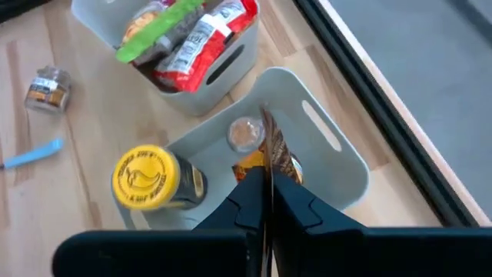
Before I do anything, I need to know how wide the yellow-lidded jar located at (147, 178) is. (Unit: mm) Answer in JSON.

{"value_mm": 47}

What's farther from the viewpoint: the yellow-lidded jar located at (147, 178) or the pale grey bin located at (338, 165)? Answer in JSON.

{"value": "pale grey bin"}

